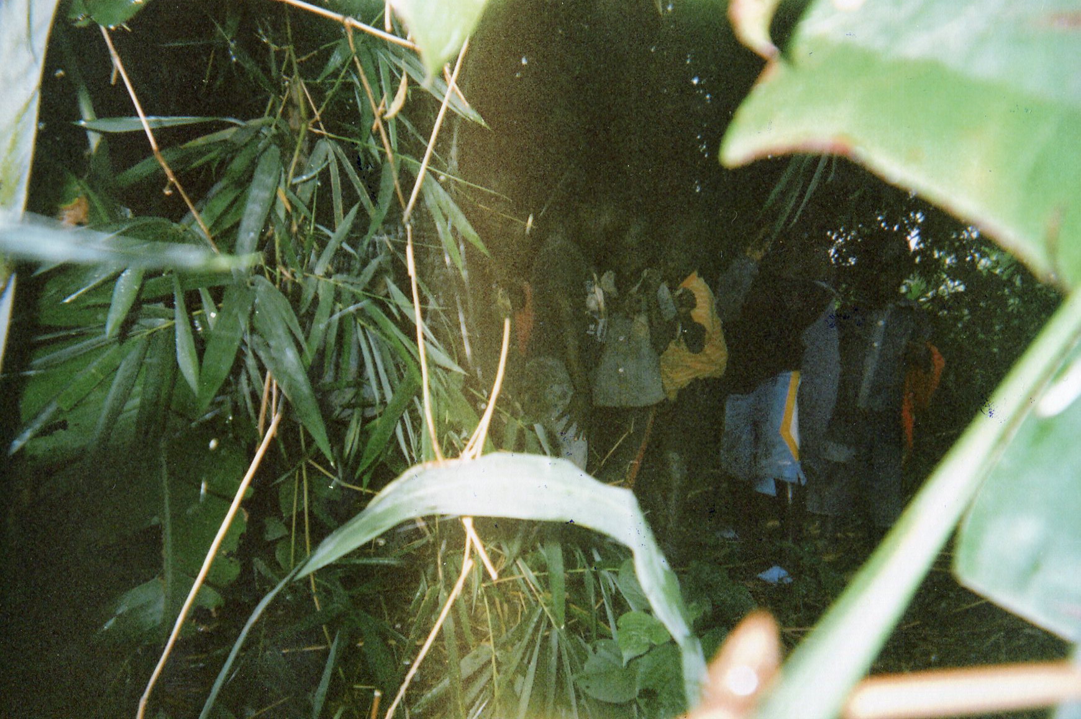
Question: Need depth of the green leaf with curled edge located at 515,500 from the camera. Use meters. Format: JSON
Answer: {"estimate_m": 0.60}

Question: Compared to 0.1 m, is the blue fabric located at 761,436 wider? Format: JSON
Answer: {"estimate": true}

Question: For the thin twig located at 420,343 and the blue fabric located at 761,436, whose distance to the camera is larger? Format: JSON
Answer: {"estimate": "blue fabric"}

Question: What is the true 3D distance from the green leaf with curled edge located at 515,500 to the thin twig located at 420,343 (meters)? Format: JSON
Answer: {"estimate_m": 0.28}

Question: What would a ruler say the blue fabric located at 761,436 is, lengthwise (meters)? Format: JSON
Answer: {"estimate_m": 0.44}

Question: For this image, determine the depth of the yellow cloth located at 688,359. Use meters. Format: JSON
Answer: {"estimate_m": 2.31}

